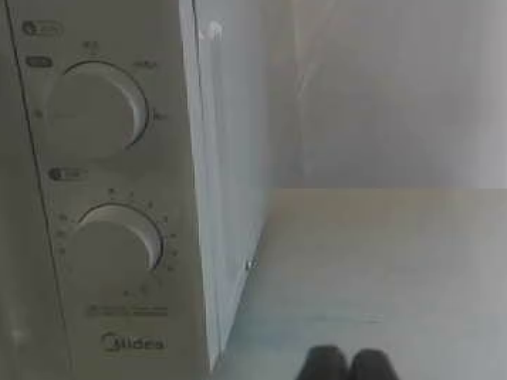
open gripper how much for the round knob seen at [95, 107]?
47 mm
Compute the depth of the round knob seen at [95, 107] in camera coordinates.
346 mm
